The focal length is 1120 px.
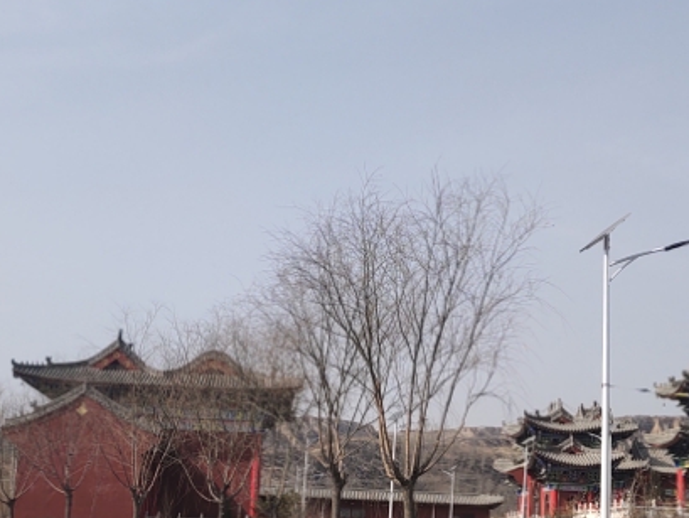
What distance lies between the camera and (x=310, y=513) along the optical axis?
3647 cm

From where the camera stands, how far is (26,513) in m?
38.8

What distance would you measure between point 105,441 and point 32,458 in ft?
9.00

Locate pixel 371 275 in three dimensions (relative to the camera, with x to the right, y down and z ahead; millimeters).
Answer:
(475, 305, 19370)

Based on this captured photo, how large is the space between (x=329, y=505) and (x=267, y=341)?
1295cm

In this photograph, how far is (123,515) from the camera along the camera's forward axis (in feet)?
120

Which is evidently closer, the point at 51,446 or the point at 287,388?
the point at 287,388

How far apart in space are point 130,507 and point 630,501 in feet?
52.2

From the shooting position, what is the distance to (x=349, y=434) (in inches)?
856

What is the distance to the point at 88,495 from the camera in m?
36.5

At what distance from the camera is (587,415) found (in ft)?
124

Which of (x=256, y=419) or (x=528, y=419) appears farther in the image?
(x=528, y=419)

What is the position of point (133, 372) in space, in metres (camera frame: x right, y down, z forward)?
(-7.59, 4.10, 40.52)

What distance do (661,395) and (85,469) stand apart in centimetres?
1835

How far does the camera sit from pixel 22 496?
37645mm

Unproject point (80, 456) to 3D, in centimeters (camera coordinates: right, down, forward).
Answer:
(-845, 633, 3595)

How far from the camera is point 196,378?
30993mm

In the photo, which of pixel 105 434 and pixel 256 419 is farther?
pixel 105 434

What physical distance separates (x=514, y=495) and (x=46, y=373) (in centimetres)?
1832

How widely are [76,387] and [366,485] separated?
10.5m

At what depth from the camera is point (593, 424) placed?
3583 cm
